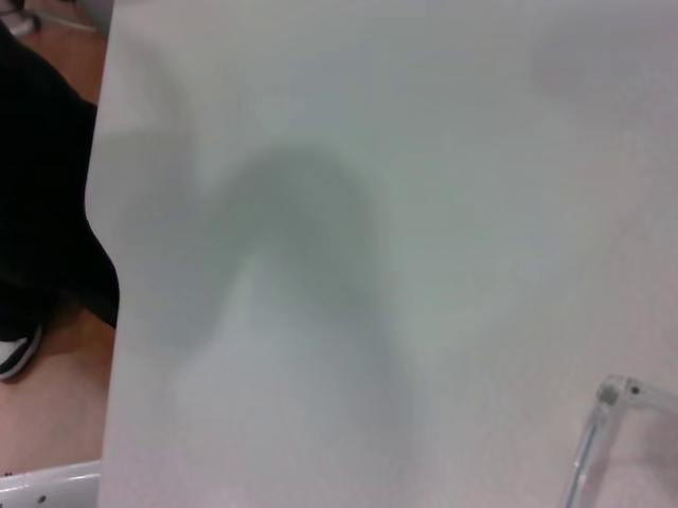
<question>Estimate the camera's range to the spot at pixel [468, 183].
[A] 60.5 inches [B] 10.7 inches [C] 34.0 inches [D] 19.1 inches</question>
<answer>[B]</answer>
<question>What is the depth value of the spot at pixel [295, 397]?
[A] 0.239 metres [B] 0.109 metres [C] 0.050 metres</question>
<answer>[A]</answer>
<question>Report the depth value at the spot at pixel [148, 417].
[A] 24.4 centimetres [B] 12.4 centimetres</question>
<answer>[A]</answer>
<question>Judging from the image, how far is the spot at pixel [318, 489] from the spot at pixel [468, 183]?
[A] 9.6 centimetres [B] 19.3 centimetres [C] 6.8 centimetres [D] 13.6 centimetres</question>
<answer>[D]</answer>
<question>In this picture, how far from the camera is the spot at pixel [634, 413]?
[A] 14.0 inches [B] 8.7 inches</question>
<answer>[B]</answer>
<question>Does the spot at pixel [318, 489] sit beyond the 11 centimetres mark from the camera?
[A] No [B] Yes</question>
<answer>[B]</answer>
